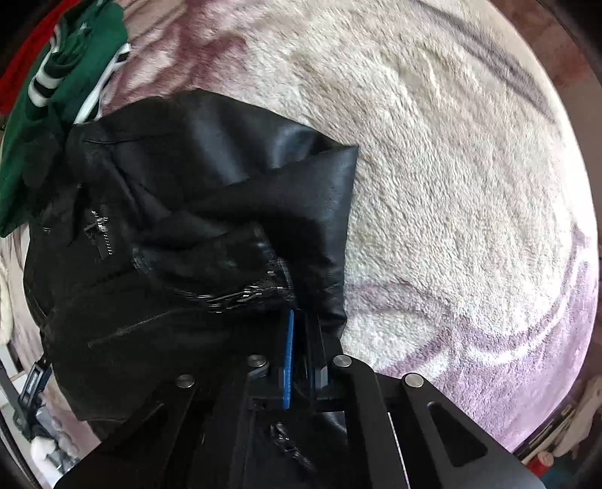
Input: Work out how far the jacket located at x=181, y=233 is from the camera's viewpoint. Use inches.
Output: About 4.2 inches.
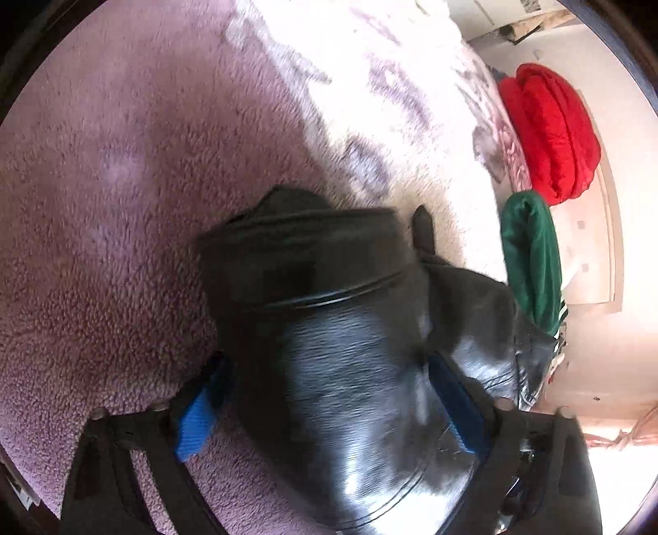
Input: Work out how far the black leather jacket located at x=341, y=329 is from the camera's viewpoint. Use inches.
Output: About 4.0 inches.
